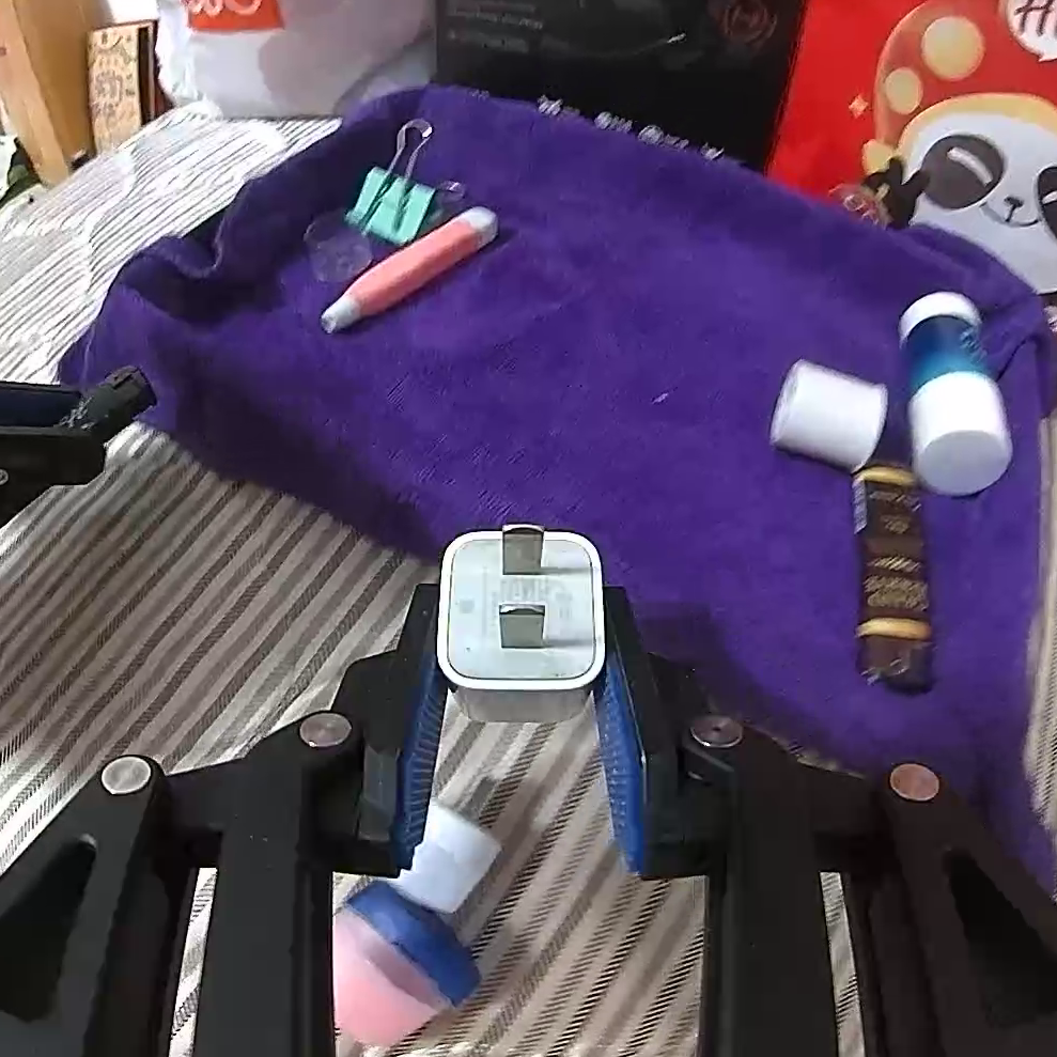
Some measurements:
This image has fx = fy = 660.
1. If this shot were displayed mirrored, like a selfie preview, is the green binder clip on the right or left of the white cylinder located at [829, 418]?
Right.
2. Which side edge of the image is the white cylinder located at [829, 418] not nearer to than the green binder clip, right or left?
Left.
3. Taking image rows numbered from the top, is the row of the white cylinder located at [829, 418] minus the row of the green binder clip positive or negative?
Positive.
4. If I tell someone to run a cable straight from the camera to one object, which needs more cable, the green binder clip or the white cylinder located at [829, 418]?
The green binder clip.
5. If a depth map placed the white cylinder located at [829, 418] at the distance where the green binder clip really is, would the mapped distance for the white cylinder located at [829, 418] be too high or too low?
Too high.
